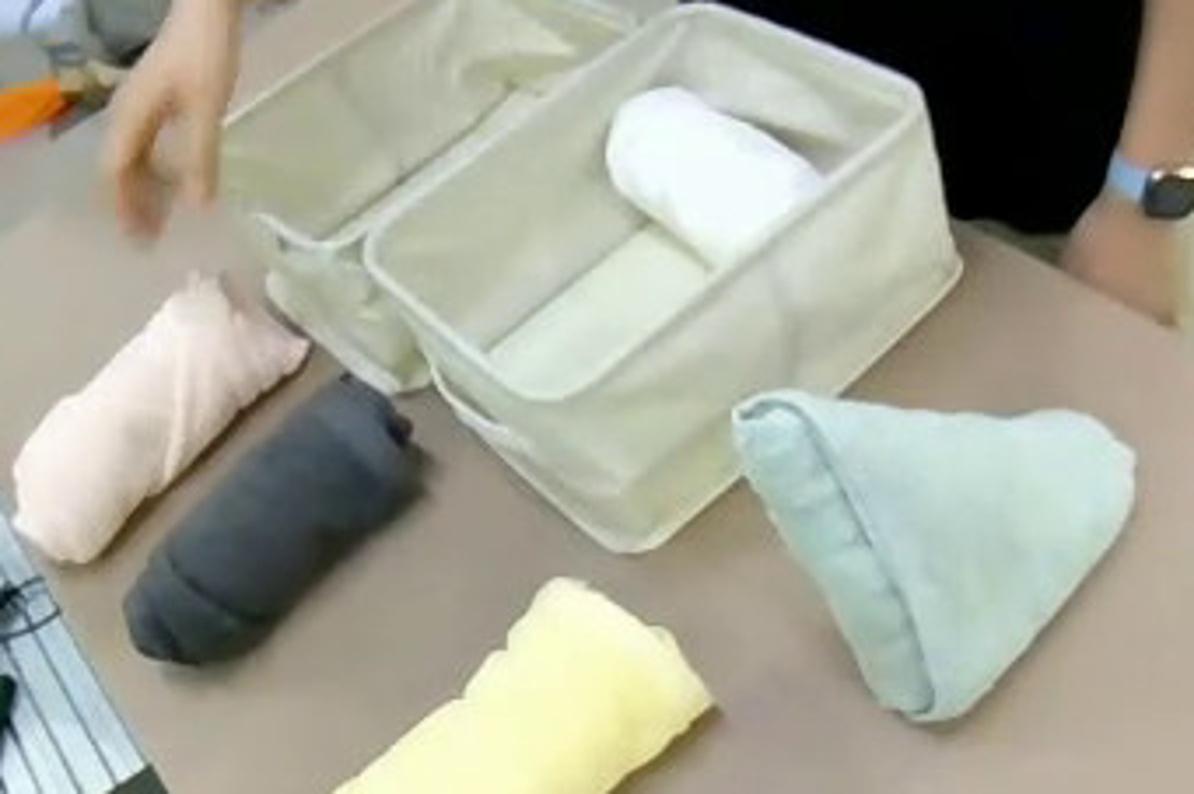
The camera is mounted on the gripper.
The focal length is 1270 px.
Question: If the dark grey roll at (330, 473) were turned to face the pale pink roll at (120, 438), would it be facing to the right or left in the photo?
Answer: left

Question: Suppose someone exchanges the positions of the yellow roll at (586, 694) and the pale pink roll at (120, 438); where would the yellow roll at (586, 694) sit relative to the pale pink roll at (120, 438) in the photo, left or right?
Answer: left

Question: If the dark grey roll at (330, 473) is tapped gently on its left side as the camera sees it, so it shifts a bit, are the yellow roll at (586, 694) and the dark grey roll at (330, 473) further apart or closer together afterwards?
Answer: closer together

